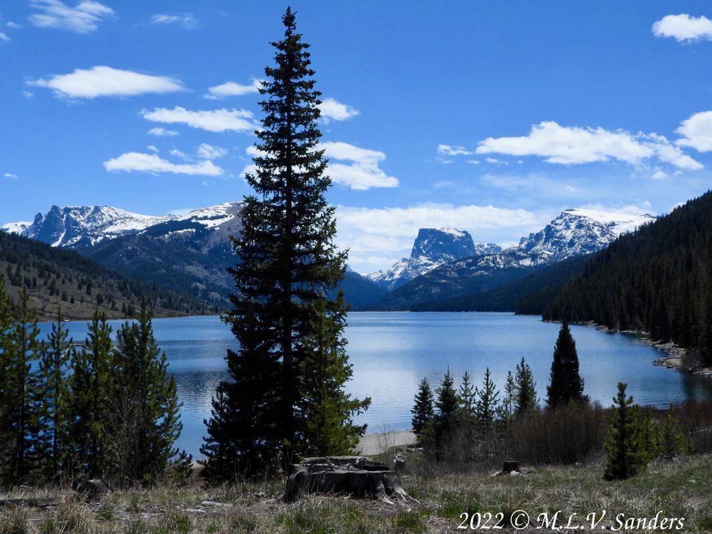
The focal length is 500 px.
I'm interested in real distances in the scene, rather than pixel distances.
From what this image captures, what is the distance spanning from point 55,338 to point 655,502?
111 feet

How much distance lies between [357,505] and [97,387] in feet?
87.2

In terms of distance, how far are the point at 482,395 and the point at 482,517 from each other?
39.3m

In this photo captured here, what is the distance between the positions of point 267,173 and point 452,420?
27.8 metres

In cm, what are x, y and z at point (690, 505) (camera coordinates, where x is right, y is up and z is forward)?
(645, -460, 962)

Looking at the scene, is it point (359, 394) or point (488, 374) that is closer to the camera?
point (488, 374)

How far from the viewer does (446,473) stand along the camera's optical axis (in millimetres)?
20984

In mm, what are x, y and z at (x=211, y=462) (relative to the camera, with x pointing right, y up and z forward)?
(-6710, -9117, 23234)

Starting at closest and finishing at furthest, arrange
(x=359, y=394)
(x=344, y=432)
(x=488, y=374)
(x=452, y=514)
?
(x=452, y=514) → (x=344, y=432) → (x=488, y=374) → (x=359, y=394)

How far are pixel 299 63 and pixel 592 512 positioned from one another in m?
21.4

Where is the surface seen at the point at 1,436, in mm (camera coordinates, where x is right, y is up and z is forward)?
(-20210, -9648, 28469)

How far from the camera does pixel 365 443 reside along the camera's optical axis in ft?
173

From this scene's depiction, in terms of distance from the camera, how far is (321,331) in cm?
2200

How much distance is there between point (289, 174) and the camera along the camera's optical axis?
23188 millimetres

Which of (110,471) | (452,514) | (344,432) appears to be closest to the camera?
(452,514)

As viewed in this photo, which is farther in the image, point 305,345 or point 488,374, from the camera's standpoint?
point 488,374

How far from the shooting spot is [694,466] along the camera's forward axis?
1697cm

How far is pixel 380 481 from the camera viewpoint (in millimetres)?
9688

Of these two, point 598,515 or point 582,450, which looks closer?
point 598,515

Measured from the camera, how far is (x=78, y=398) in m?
29.7

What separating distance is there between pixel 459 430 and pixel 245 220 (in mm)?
23734

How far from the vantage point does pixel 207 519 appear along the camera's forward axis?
795 cm

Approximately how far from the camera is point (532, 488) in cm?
1225
